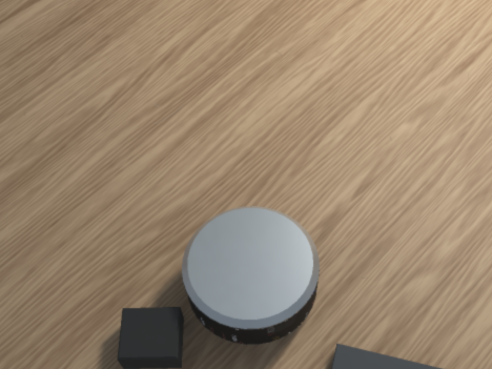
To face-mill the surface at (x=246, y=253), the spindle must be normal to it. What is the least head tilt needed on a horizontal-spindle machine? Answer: 90 deg.
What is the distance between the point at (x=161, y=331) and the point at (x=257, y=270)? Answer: 2.7 inches.
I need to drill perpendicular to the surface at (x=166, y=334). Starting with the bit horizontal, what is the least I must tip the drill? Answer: 90 deg.
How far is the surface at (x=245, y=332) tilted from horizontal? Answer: 88 deg.
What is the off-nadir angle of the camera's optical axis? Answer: 35 deg.
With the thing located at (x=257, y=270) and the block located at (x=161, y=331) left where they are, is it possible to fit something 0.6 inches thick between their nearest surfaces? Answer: No.
